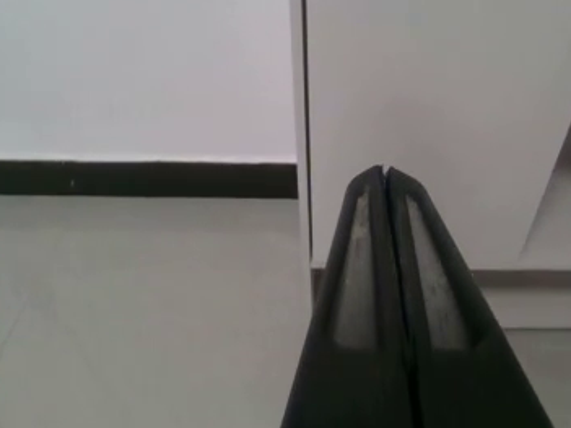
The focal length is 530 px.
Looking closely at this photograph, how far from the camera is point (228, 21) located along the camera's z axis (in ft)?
2.081

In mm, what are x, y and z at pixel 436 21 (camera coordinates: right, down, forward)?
(107, -137, 366)

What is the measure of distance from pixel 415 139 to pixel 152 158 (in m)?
0.455

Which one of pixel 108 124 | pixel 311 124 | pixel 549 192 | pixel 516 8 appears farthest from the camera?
pixel 108 124

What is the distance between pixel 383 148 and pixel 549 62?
0.146 m

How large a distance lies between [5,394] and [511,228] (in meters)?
0.587

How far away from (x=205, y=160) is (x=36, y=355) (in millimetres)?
326

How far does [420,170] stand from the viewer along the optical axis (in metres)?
0.461

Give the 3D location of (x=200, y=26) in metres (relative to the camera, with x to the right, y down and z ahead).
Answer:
(-0.100, -0.224, 0.641)

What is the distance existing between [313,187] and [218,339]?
0.276 metres

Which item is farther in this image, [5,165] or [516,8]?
[5,165]

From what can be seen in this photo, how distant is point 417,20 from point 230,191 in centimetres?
47.8

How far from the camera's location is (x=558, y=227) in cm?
57.6

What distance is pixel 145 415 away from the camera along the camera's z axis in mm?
606

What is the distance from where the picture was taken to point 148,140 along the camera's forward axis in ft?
2.494

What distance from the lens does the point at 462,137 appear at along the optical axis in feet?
1.425

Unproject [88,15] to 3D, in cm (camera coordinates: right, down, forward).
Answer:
(-23.1, -23.4, 64.4)

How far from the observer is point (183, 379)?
63.2cm

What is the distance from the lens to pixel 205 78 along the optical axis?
68.8 centimetres

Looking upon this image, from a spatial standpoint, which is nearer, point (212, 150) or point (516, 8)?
point (516, 8)

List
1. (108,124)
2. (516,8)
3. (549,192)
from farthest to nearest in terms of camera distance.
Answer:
(108,124), (549,192), (516,8)

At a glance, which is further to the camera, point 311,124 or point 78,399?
point 78,399

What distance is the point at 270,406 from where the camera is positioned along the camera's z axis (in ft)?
1.980
